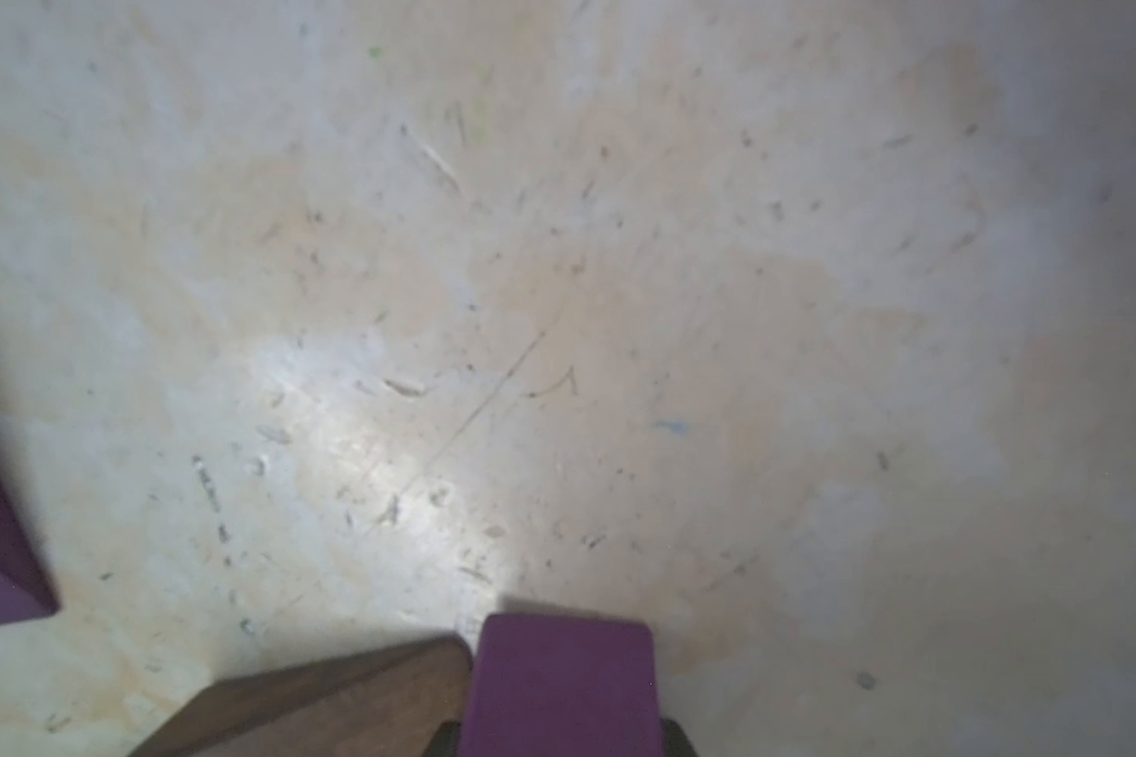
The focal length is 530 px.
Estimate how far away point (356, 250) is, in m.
0.087
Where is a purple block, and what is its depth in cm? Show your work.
Pixel: (534, 754)
Edges: (459, 743), (662, 743)
Apparent size = 662 - 459 = 203 px
Real size ~ 2.9 cm
Distance from the camera = focal length * real size / apparent size = 530 * 2.9 / 203 = 7.6 cm
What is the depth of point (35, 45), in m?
0.087
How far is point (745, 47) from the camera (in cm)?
7.3
